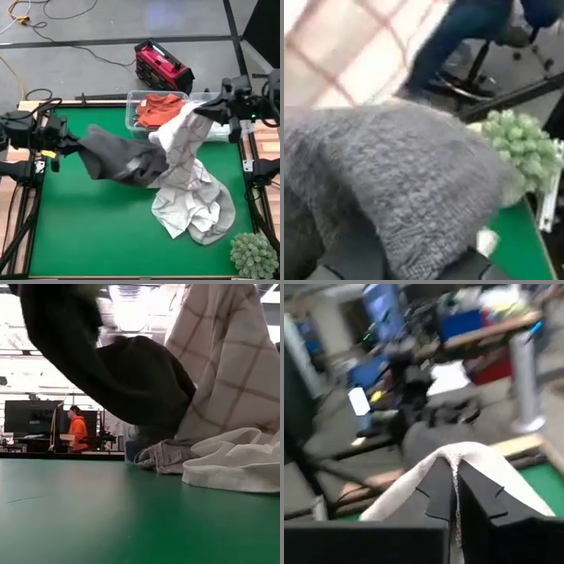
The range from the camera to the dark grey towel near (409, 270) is 8 cm.
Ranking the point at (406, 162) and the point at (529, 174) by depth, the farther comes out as the point at (529, 174).
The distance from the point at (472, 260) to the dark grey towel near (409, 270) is 1 cm.
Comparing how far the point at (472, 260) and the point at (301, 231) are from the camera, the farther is the point at (301, 231).
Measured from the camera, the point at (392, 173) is 9 cm away.
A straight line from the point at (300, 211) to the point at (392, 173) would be 3 cm long.
